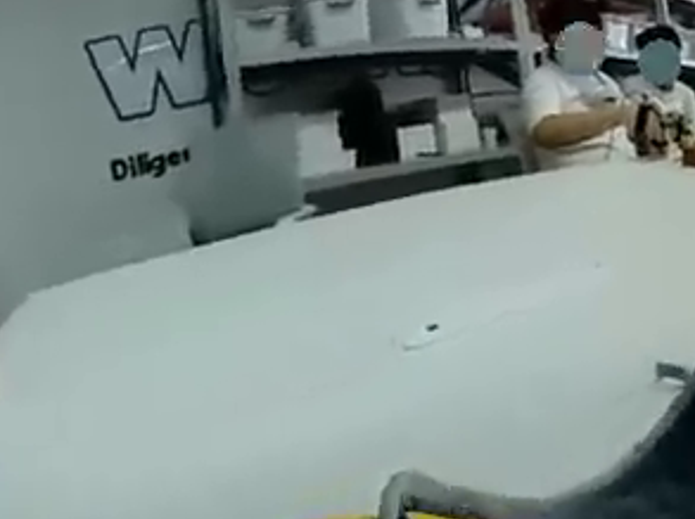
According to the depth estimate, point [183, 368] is 0.41 m from the camera.
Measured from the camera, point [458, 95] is 2.83 m away.
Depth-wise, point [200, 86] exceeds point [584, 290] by 1.96 m.
